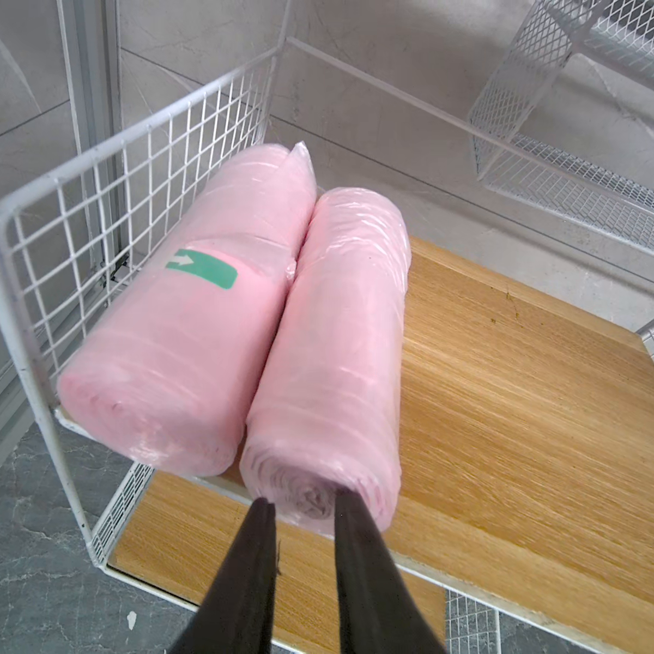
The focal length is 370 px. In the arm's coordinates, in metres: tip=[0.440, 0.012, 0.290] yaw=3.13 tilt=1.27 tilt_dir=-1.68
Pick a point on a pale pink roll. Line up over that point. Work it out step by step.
Pale pink roll: at (324, 412)
Spot straight below the gripper: (306, 519)
Offset right in the picture: about -0.002 m
Offset up in the picture: about 0.016 m
Picture right, in the arm's axes = (cos(yaw), sin(yaw)) = (cos(3.13), sin(3.13)) = (-1.000, 0.012)
Picture up, in the arm's axes = (-sin(yaw), cos(yaw)) = (-0.012, -1.000)
Move = offset right * picture right + offset up * picture up = -0.002 * (-1.000, 0.012) + 0.016 * (-0.012, -1.000) = (0.002, -0.016) m
New position = tip + move = (0.440, 0.012) + (0.002, -0.016) = (0.442, -0.004) m
Distance to move = sqrt(0.002^2 + (-0.016)^2) = 0.016 m
Lined up to begin with (within 0.02 m)? 0.016 < 0.02, so yes
